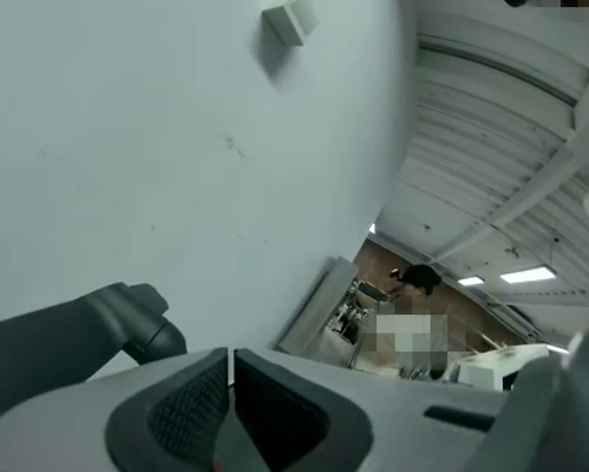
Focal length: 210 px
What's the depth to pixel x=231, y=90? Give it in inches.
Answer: Approx. 12.0 in
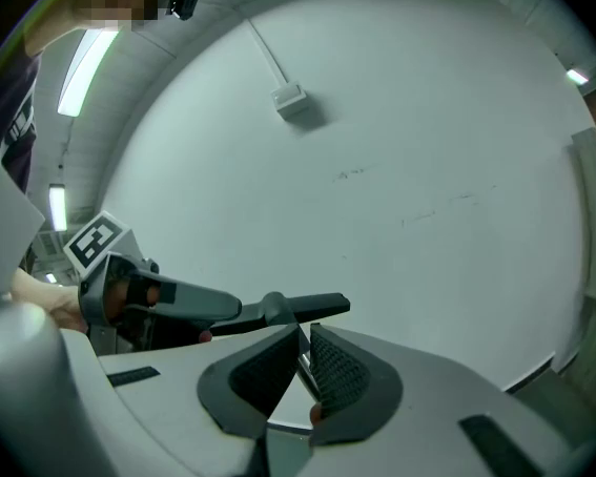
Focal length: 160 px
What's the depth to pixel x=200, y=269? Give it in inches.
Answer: Approx. 22.3 in
